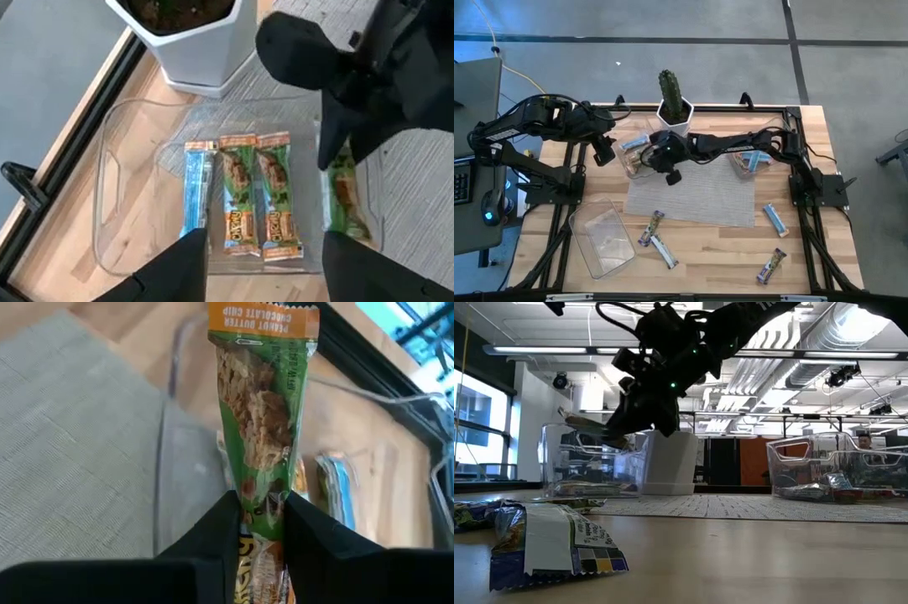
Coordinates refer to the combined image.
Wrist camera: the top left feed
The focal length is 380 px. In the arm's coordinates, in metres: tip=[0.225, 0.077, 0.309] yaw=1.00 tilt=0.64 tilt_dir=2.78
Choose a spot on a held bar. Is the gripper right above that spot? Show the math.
Held bar: pixel (345, 199)
Going straight down, the gripper lands at: (292, 281)
Error right in the image ≈ 0.050 m
Error up in the image ≈ 0.065 m
Image right, in the arm's axes = (cos(yaw), sin(yaw)) = (cos(1.00), sin(1.00)) = (0.540, 0.841)
Image up, in the arm's axes = (-sin(yaw), cos(yaw)) = (-0.841, 0.540)
Move = error right × image right + error up × image up = 0.050 × (0.540, 0.841) + 0.065 × (-0.841, 0.540) = (-0.028, 0.077) m
Goal = tip + move = (0.225, 0.077) + (-0.028, 0.077) = (0.197, 0.154) m
Length of the move = √((-0.028)² + 0.077²) = 0.082 m
Lined up (within 0.02 m)? 0.082 ≥ 0.02, so no
